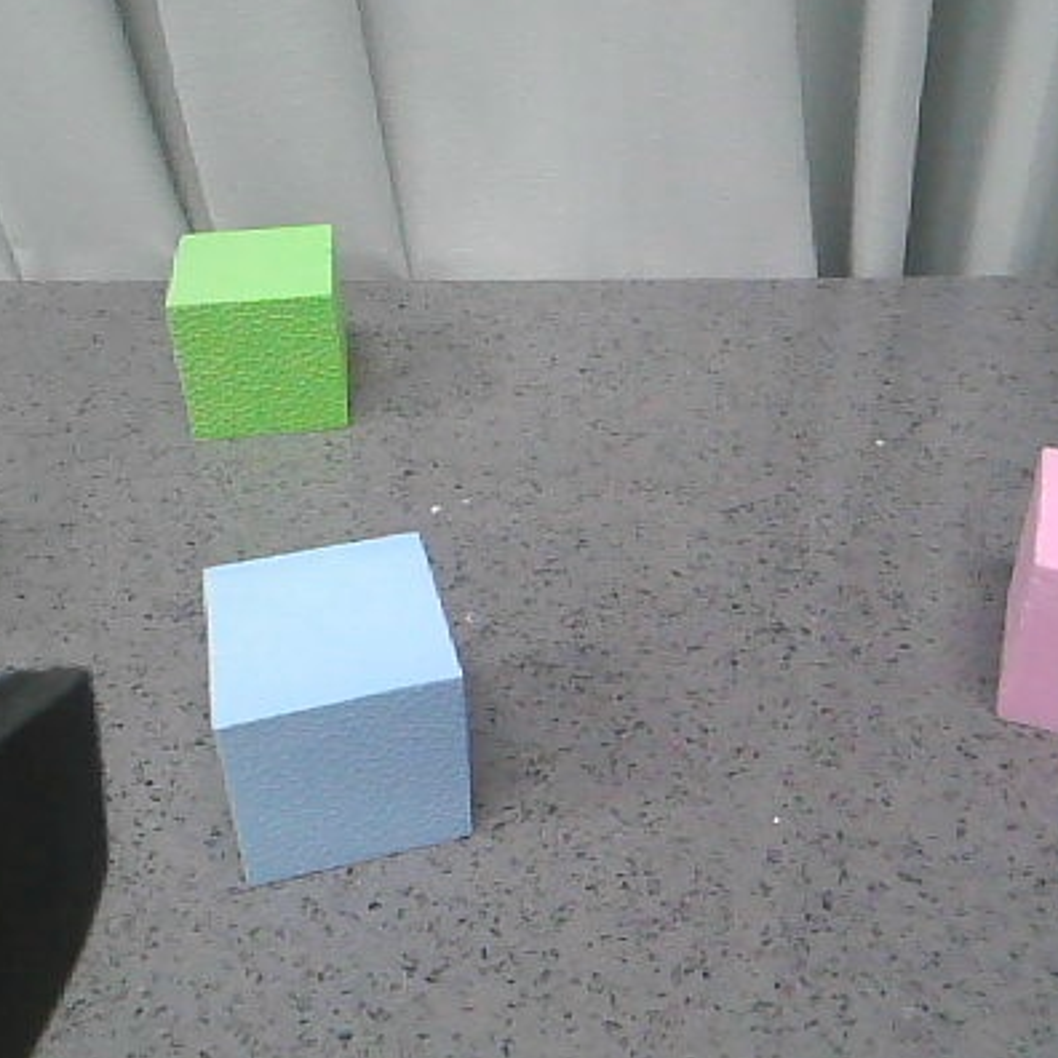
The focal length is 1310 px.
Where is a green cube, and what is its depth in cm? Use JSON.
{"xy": [255, 295], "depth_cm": 48.8}
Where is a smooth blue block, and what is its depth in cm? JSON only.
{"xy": [340, 703], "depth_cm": 31.8}
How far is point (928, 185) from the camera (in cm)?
64.0
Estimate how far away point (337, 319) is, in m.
0.505
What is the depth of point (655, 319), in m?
0.595
